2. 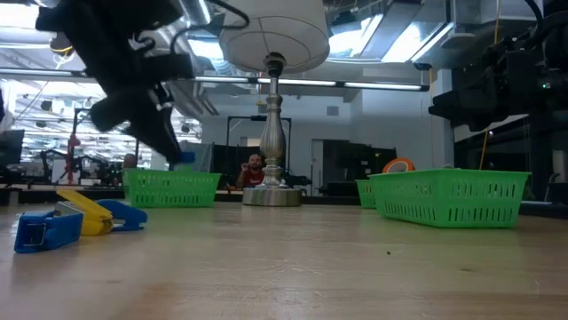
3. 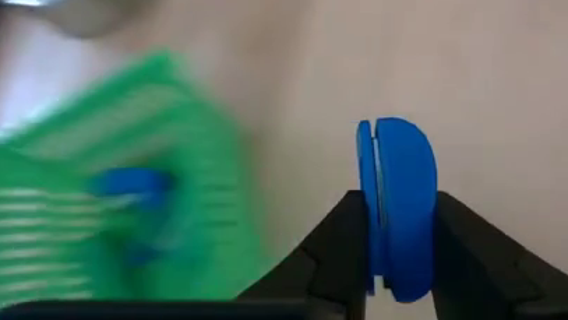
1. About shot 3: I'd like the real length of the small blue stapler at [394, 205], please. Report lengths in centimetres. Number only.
3.9
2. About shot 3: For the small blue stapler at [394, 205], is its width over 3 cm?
No.
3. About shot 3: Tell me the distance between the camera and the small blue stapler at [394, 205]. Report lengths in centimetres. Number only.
9.3
